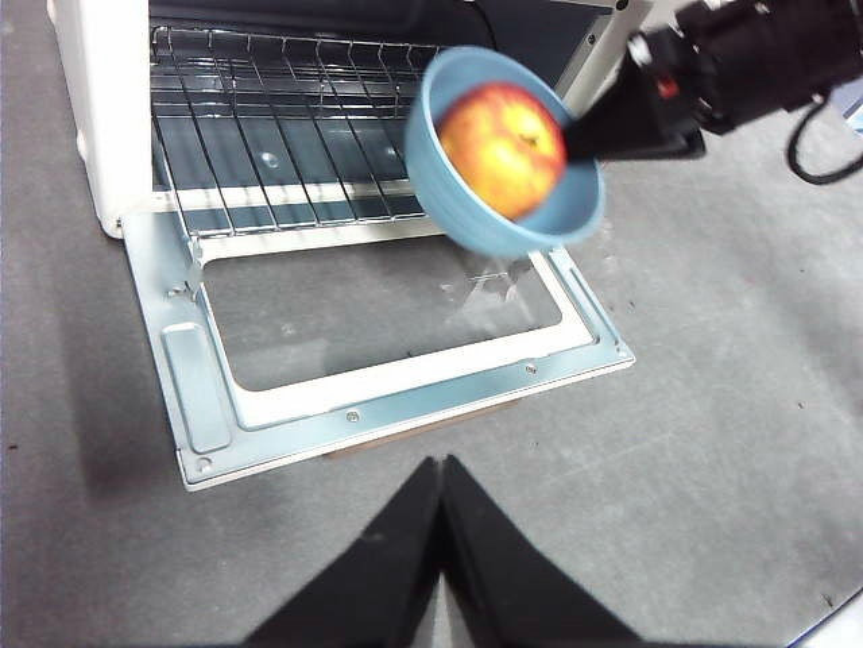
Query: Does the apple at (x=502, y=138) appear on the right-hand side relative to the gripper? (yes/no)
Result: yes
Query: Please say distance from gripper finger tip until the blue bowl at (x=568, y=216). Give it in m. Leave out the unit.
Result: 0.287
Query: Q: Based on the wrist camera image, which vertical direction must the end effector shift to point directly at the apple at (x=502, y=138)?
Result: up
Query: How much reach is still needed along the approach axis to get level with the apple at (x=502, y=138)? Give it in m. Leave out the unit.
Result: 0.250
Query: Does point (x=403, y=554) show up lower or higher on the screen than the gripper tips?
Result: lower
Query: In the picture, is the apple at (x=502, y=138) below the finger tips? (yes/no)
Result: no
